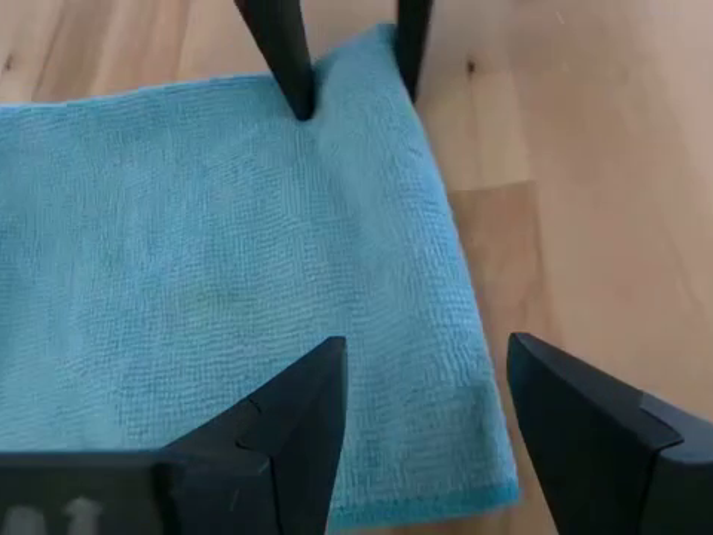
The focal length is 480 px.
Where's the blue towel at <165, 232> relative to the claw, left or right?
Should be left.

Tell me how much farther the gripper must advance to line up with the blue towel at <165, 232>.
It's 2.1 in.

